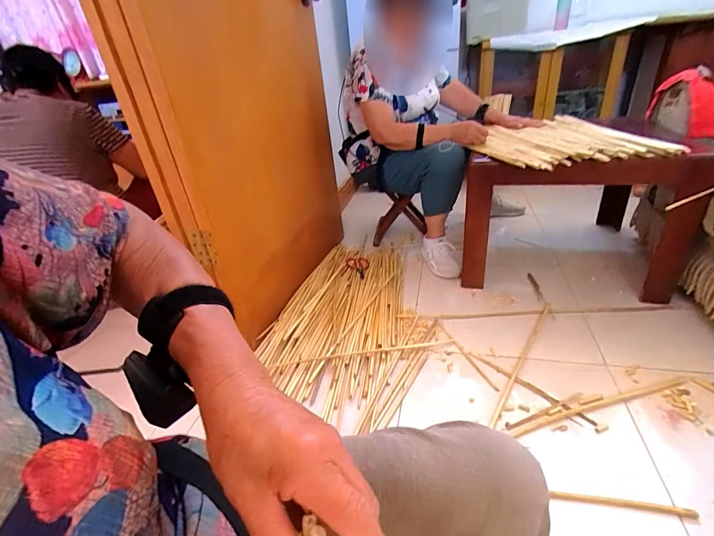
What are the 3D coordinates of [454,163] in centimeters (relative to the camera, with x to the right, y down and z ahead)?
(32.4, -34.7, 118.4)

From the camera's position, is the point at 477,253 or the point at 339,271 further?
the point at 339,271

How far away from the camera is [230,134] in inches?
58.70

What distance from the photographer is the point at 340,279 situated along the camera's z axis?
1308 millimetres

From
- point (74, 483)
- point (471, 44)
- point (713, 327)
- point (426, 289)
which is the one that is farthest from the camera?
point (471, 44)

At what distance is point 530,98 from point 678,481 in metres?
1.689

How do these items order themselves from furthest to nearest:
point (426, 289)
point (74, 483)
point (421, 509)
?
point (426, 289) → point (421, 509) → point (74, 483)

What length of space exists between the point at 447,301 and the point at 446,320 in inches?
4.49

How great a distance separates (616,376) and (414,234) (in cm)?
97.2

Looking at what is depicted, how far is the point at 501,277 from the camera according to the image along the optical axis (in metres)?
1.315

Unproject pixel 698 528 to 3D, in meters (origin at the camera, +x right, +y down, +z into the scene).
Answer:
(0.556, 0.424, 0.579)

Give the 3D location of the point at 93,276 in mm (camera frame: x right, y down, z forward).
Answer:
(-188, 6, 254)

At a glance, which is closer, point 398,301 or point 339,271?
point 398,301

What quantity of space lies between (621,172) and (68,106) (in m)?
1.657

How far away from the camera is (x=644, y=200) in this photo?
1.291 metres

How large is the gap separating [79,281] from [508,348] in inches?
37.27

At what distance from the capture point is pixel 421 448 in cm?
31.9

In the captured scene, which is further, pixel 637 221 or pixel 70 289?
pixel 637 221

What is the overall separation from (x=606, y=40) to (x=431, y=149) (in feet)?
3.093

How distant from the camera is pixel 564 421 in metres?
0.765

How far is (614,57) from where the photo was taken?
1.445 metres

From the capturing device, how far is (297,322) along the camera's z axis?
1.124 m

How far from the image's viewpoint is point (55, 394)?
0.196 m
